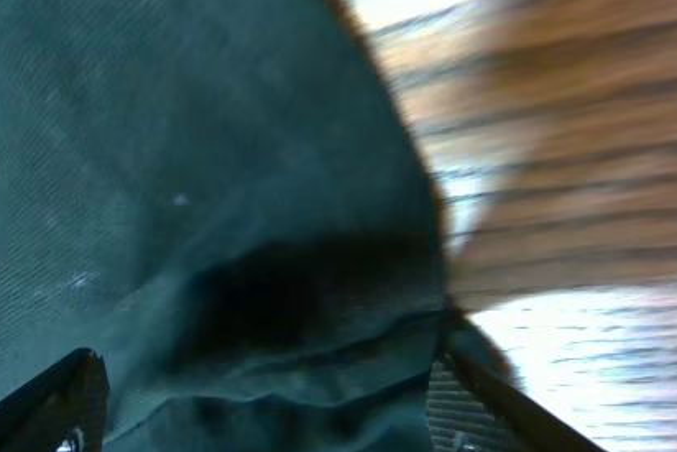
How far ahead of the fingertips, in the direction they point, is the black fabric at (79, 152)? 27 mm
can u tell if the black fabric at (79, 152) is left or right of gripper Left
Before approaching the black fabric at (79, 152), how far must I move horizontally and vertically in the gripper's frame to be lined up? 37 mm to the left, 33 mm up
